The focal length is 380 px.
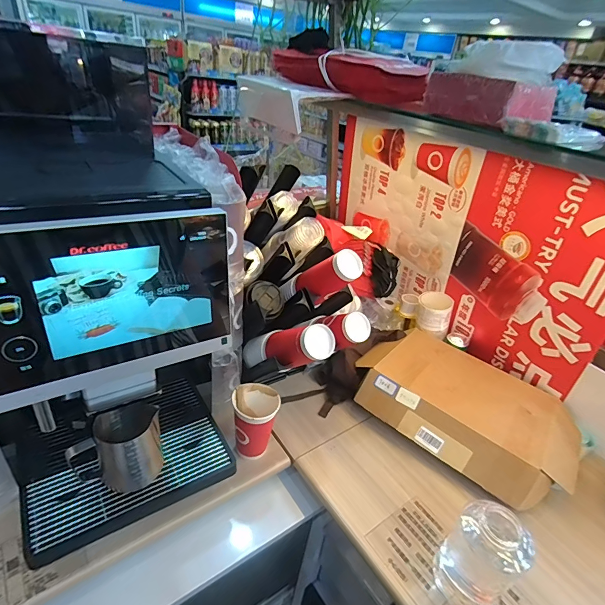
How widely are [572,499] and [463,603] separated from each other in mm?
329

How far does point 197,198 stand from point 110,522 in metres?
0.490

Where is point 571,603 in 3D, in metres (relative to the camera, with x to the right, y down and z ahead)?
(0.420, 0.470, 0.595)

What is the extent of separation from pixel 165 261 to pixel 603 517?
1.040 meters

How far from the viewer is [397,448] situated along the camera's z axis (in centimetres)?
79.6

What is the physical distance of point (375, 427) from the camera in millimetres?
831

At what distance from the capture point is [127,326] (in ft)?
1.352

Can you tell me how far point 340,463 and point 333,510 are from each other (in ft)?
0.302

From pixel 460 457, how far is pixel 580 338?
1.141ft

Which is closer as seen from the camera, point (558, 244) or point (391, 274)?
point (558, 244)

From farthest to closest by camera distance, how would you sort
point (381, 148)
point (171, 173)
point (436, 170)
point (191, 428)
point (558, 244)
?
1. point (381, 148)
2. point (436, 170)
3. point (558, 244)
4. point (191, 428)
5. point (171, 173)

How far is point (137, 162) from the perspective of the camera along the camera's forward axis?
0.596 meters

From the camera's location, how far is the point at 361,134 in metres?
1.081

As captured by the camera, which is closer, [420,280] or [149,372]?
[149,372]

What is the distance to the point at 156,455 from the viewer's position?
0.609 meters

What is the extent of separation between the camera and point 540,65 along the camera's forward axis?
1.763 ft

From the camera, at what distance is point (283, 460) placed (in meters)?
0.747

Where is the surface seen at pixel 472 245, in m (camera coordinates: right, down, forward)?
(0.403, -0.135, 0.901)

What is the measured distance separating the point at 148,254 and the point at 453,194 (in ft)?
2.474

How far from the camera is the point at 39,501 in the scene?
0.556 meters

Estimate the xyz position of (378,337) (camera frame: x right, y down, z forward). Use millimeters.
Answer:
(204, 93, 1021)

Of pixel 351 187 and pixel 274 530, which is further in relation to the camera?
pixel 351 187

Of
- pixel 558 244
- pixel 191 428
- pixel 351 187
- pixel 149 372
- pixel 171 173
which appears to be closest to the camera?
pixel 149 372
